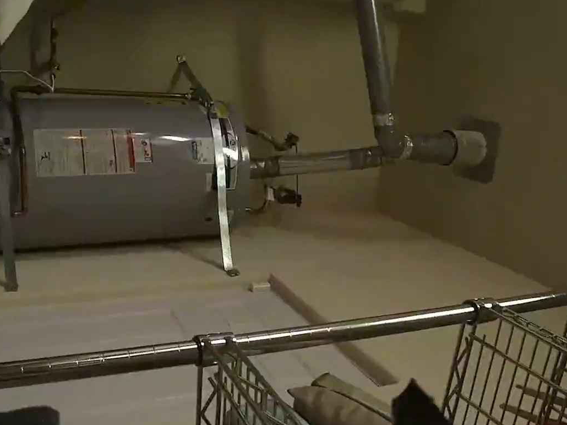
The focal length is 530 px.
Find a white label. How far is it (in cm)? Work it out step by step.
Location: (102, 151)
Edge pixels: (32, 153), (135, 152)
Size in pixels = sqrt((135 - 32)**2 + (153 - 152)**2) = 103 px
Physical size ~ 38.9 cm
Distance from the camera = focal length * physical size / size in pixels = 530 * 38.9 / 103 = 200.2 cm
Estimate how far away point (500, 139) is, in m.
2.359
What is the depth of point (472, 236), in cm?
257.3
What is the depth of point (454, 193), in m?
2.662
